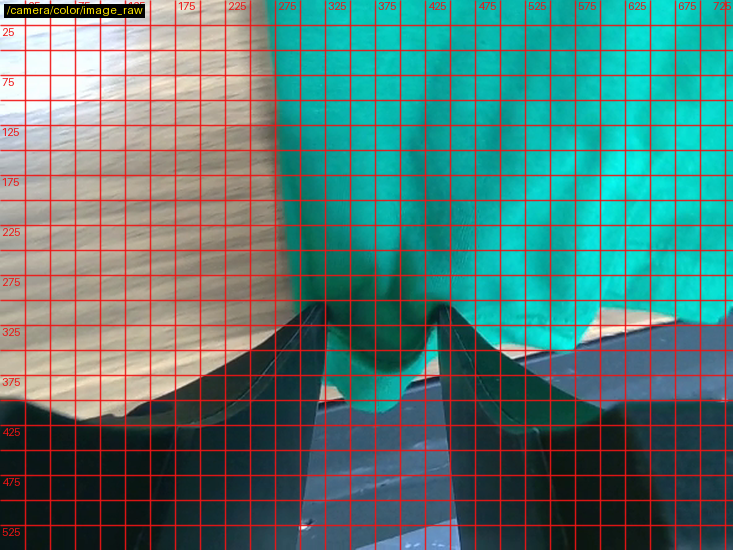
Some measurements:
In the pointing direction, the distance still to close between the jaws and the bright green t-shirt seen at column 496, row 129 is 3.0 cm.
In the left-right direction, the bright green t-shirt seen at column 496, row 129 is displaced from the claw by 3.3 cm right.
